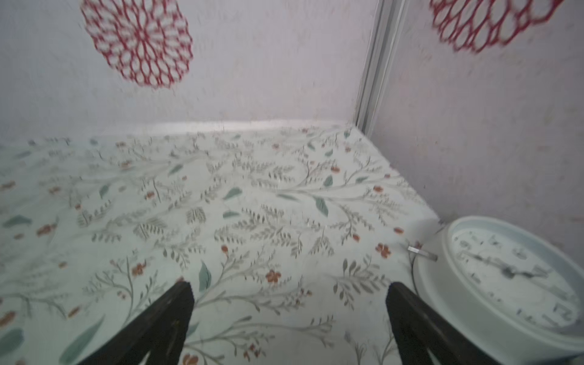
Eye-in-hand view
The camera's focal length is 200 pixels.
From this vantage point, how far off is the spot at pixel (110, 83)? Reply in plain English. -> Maybe 40.4 cm.
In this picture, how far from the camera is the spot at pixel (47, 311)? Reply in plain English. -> 18.1 cm, roughly.
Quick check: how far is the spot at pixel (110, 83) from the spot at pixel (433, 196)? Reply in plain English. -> Best guess: 63.4 cm.
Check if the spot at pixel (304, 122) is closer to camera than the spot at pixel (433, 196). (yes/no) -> No.
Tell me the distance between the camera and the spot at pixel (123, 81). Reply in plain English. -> Estimated at 40.6 cm.
